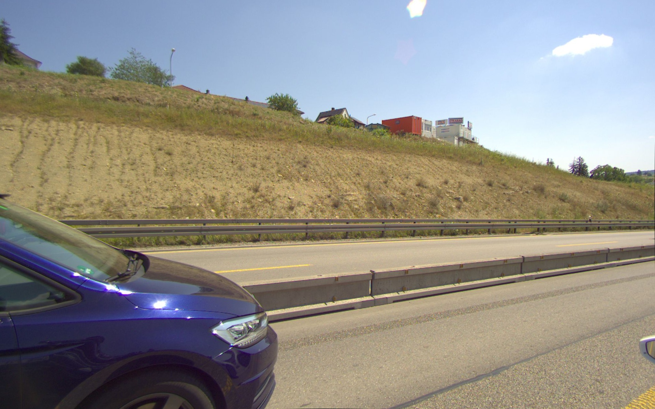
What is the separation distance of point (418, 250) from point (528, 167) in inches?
1585

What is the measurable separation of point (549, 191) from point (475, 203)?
54.1 ft

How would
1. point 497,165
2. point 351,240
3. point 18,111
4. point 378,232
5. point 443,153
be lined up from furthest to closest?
point 497,165
point 443,153
point 18,111
point 378,232
point 351,240

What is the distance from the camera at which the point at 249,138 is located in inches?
941

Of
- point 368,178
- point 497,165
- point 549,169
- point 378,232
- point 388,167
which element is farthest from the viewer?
point 549,169

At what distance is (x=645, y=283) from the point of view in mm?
6763

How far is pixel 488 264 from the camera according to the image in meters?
6.72

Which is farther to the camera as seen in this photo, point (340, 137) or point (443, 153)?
point (443, 153)

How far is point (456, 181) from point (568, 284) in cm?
2527

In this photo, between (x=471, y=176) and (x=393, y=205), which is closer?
(x=393, y=205)

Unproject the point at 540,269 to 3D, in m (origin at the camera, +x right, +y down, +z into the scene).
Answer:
(4.72, 1.35, 7.53)

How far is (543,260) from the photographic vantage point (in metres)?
7.76

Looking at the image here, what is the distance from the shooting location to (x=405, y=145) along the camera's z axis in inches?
1351

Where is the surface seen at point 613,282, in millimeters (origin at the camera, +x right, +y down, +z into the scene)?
(5814, 1487, 6884)

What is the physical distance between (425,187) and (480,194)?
6193 millimetres

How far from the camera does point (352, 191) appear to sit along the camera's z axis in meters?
22.0

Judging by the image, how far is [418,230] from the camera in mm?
17062

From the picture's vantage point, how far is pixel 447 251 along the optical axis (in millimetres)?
10870

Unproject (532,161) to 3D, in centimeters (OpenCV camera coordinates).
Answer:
(2782, -599, 4610)

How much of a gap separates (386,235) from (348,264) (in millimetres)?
7569

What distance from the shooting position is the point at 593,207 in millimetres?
37672

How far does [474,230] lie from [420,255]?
35.6 ft

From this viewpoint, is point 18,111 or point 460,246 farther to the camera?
point 18,111
